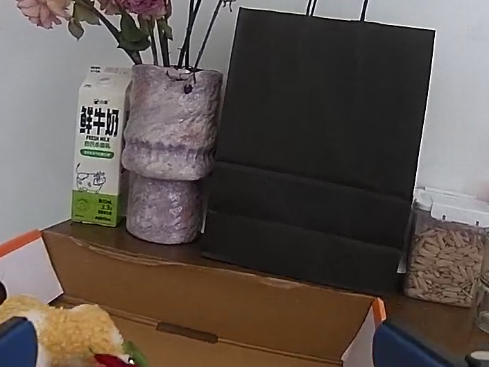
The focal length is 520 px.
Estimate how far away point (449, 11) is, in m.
0.615
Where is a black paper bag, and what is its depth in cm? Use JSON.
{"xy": [324, 157], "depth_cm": 61.2}
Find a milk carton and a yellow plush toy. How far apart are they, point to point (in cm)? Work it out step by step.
Milk carton: at (99, 154), depth ≈ 73.5 cm
Yellow plush toy: at (68, 334), depth ≈ 35.3 cm
Gap in the image plane ≈ 17.2 cm
Depth gap = 73.5 - 35.3 = 38.2 cm
Straight-line distance = sqrt(gap in the image plane^2 + depth gap^2) = sqrt(17.2^2 + 38.2^2) = 41.9 cm
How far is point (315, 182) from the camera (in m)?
0.620
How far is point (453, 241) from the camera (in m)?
0.570
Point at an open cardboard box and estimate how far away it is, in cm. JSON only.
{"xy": [241, 317], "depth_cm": 45.3}
